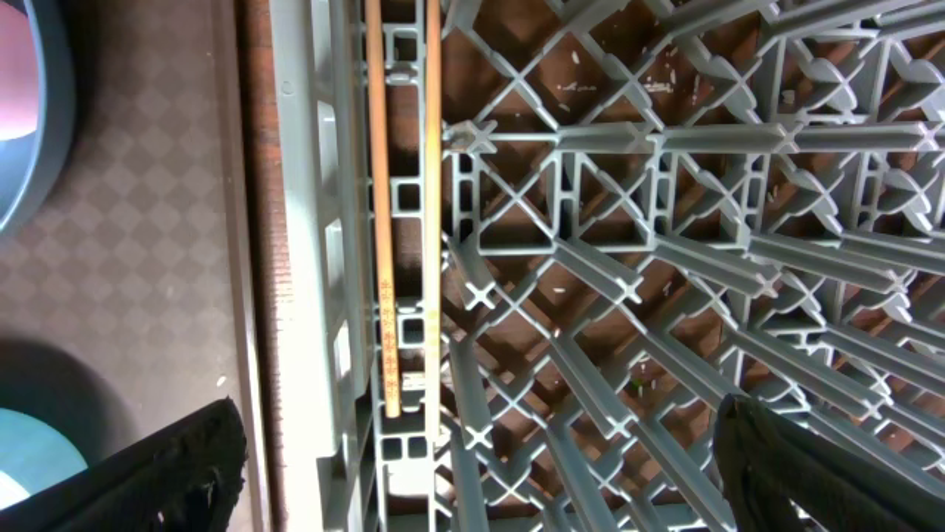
Up or down in the image to point at the blue plate at (x=34, y=154)?
A) down
B) up
B

Which way to the blue plate at (x=34, y=154) from the tool tip, left or right?
A) left
B) right
A

How far forward is the blue plate at (x=34, y=154), measured from the fingertips along where the gripper points?
A) 4.0 inches
B) 6.9 inches
C) 2.3 inches
D) 1.3 inches
A

